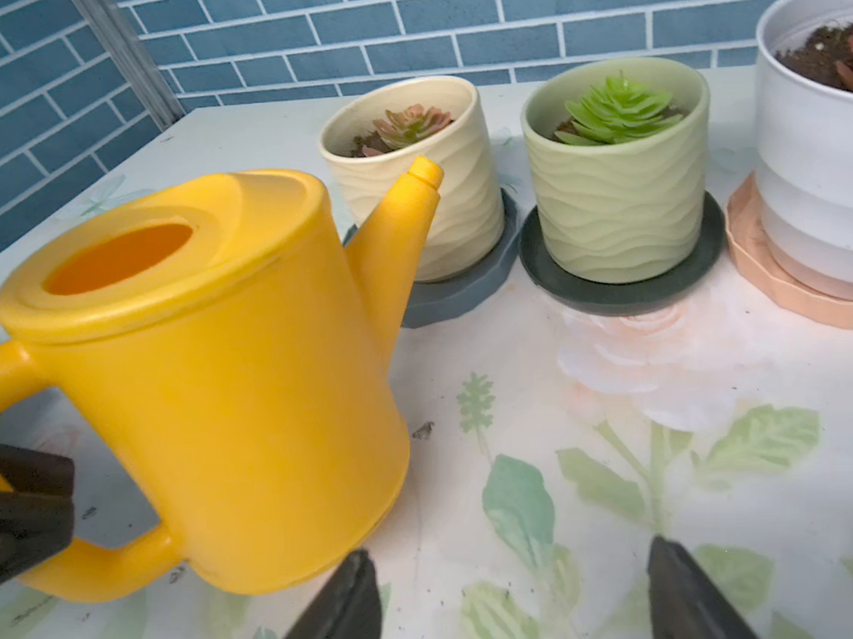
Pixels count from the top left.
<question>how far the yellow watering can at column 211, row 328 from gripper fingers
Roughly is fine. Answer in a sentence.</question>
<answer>From the end effector fingertips to the yellow watering can it is 97 mm.</answer>
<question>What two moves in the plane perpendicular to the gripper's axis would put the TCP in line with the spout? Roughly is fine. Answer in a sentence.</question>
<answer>The end effector points straight at the spout after shifting 48 mm to the left and 6 mm up.</answer>
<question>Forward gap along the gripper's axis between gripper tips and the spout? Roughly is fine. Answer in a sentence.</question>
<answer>For the fingertips to be even with the spout, the arm must advance 126 mm.</answer>
